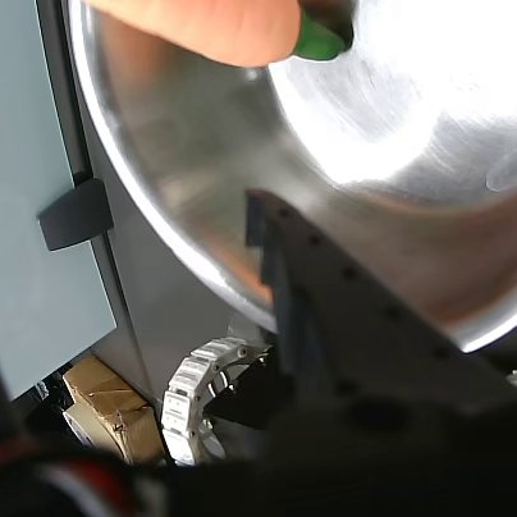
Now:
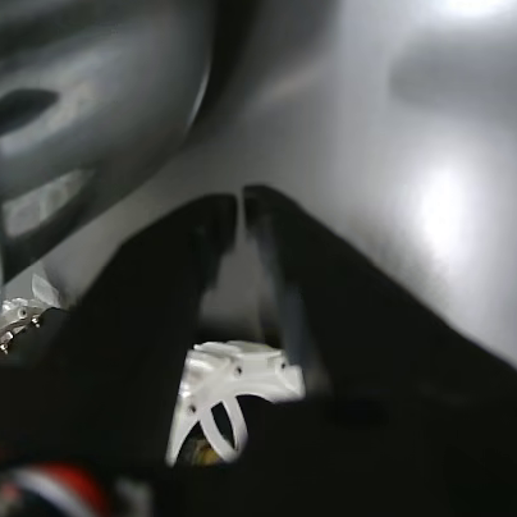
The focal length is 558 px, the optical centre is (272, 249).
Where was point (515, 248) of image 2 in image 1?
out of view
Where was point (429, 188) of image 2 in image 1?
out of view
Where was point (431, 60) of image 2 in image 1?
out of view
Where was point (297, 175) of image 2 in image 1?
out of view
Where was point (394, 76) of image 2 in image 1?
out of view
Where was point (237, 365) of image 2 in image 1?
out of view
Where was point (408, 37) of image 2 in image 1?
out of view
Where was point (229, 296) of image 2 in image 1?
out of view
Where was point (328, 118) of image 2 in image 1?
out of view
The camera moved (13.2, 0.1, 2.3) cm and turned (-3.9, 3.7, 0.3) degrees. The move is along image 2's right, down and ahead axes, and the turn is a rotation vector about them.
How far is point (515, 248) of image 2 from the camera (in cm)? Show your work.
Same point in image 1: out of view, so can't triangulate
Estimated depth ≈ 15.1 cm
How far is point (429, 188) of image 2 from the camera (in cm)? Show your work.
Same point in image 1: out of view, so can't triangulate
Estimated depth ≈ 16.0 cm
